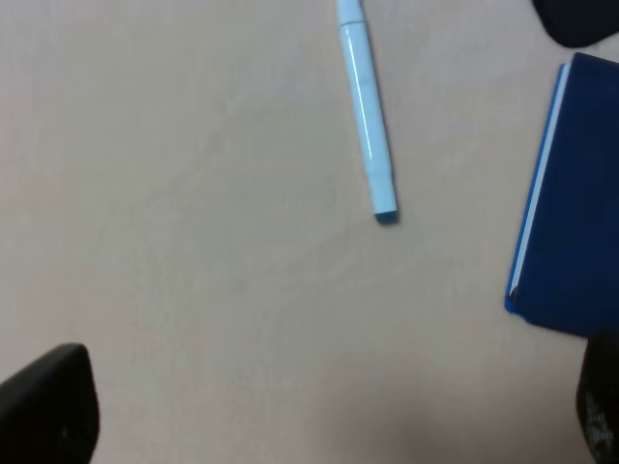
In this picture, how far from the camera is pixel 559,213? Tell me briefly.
34.4 centimeters or so.

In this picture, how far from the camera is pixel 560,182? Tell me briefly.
34.5 centimeters or so.

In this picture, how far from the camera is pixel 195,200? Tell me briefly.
34.5 centimeters or so.

